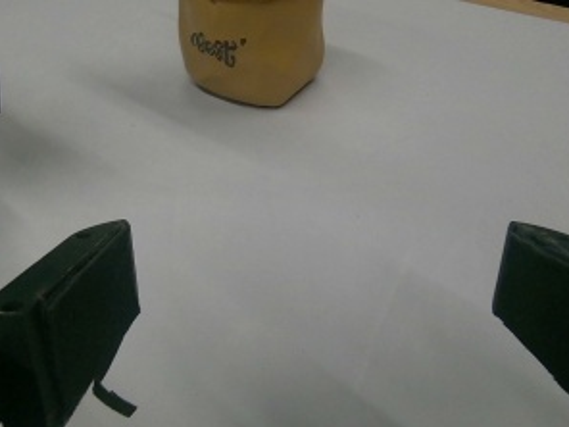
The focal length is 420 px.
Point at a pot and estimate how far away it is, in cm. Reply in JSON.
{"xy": [254, 47], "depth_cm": 21.0}
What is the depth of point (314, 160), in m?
0.207
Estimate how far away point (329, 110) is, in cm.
23.6
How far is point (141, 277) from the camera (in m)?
0.162
